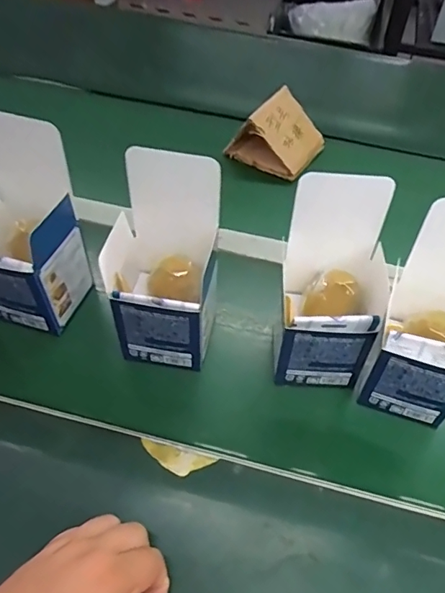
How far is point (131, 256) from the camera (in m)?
0.395
